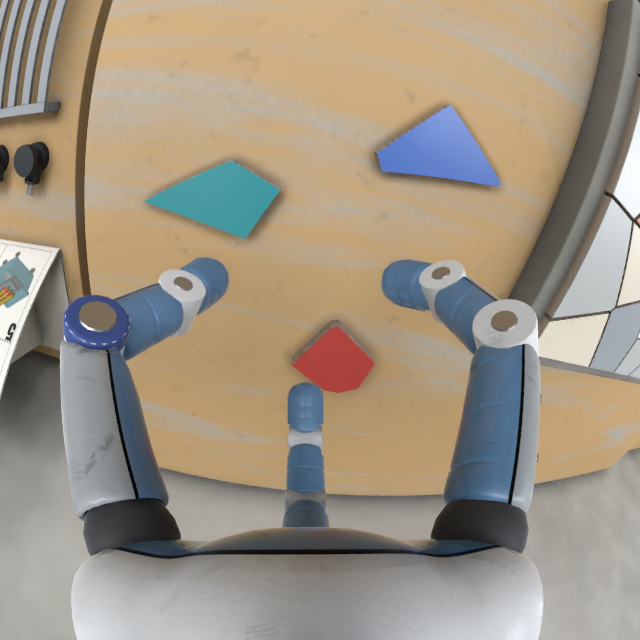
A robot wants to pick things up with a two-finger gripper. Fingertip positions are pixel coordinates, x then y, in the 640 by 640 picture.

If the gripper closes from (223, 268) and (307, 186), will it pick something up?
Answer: No

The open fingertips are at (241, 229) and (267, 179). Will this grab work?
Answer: No

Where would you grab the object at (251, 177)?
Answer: [[187, 237], [268, 148]]

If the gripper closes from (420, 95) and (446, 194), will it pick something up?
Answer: Yes

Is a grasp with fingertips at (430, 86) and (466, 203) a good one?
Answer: Yes

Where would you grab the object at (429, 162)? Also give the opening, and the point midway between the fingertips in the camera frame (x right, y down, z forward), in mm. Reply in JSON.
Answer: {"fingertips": [[435, 192], [444, 86]], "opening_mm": 67, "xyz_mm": [72, -107, 160]}

